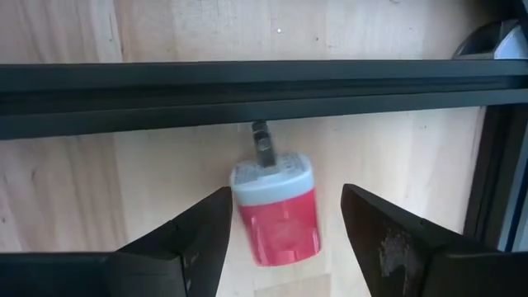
From the black frame rail at (264, 87), which vertical direction in the image leads to the small metal prong at (264, 146)? Say up or down.
=> Down.
Would the small metal prong at (264, 146) be to the left of the fingers in this picture?
=> Yes.
Assuming the gripper does not move, does the black frame rail at (264, 87) need to slide leftward to line up with it?
=> No.
